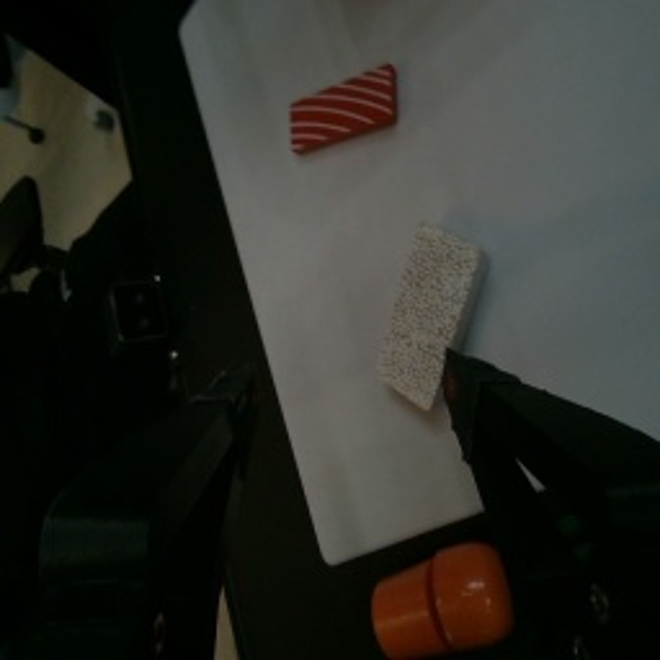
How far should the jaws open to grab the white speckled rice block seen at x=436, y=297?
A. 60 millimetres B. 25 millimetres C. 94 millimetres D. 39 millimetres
D. 39 millimetres
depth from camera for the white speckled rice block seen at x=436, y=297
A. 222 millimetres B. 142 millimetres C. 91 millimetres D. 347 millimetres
A. 222 millimetres
